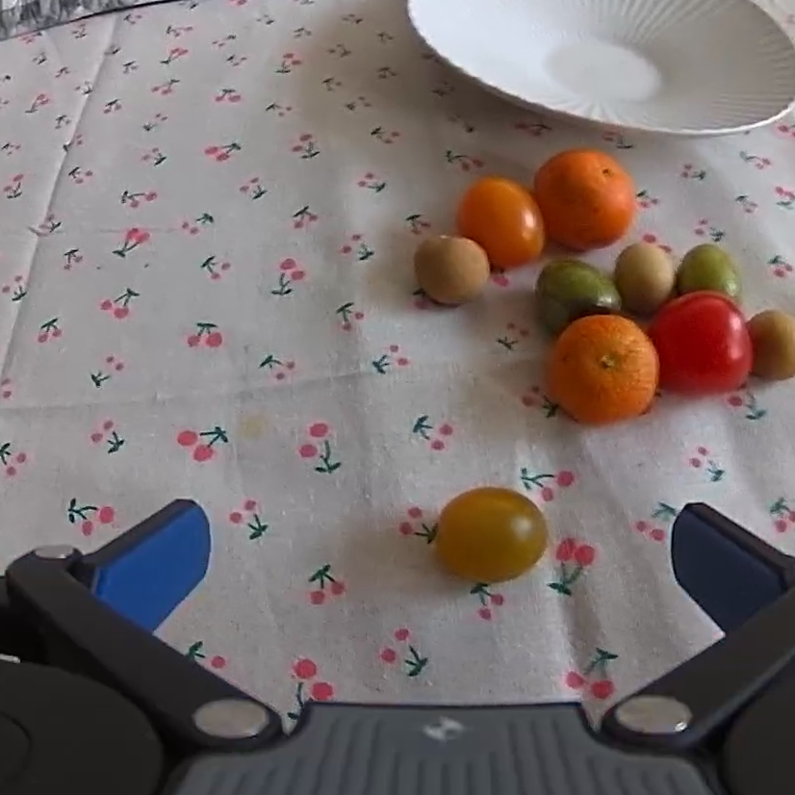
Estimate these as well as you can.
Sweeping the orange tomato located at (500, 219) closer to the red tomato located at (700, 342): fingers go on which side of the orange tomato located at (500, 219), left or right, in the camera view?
Left.
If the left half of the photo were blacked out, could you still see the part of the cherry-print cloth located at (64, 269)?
No.
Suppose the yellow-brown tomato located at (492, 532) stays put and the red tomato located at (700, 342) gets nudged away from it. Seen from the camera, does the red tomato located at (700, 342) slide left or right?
Right.
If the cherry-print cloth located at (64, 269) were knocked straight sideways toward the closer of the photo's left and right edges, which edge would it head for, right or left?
Left.
